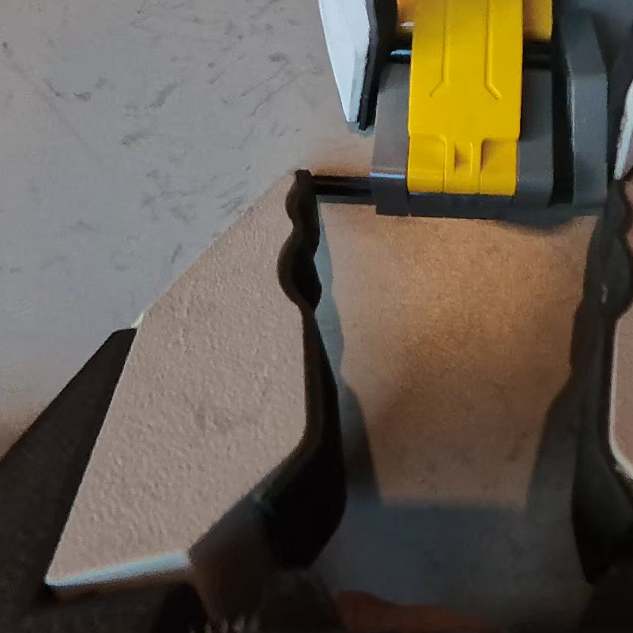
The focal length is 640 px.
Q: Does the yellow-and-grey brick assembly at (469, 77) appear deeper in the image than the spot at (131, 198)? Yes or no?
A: no
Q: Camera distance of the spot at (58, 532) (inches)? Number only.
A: 3.0
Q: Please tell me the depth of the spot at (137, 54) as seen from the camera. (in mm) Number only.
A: 168
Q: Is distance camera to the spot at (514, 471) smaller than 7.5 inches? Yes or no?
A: yes
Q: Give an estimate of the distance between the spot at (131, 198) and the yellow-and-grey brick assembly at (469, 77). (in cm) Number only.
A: 8.5
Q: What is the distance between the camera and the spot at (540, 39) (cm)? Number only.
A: 13.8
